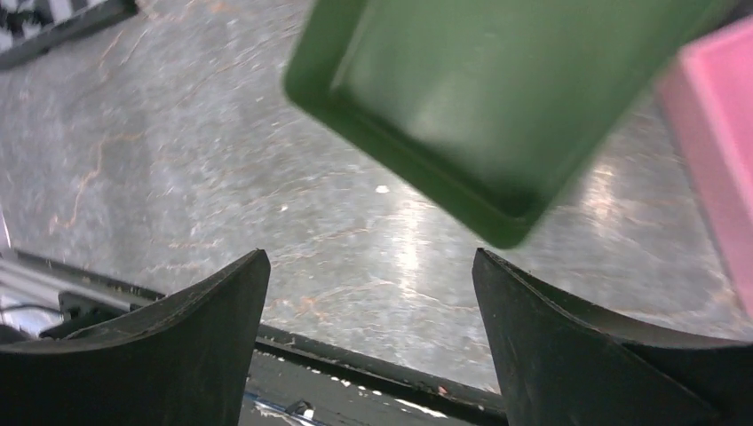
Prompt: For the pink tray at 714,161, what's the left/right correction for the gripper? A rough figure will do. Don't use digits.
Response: Fifteen centimetres to the right

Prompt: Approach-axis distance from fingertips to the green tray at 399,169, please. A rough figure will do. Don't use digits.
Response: Ten centimetres

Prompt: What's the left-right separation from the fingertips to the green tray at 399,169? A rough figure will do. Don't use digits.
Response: Two centimetres to the right

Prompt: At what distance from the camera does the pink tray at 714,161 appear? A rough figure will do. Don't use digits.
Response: Seventeen centimetres

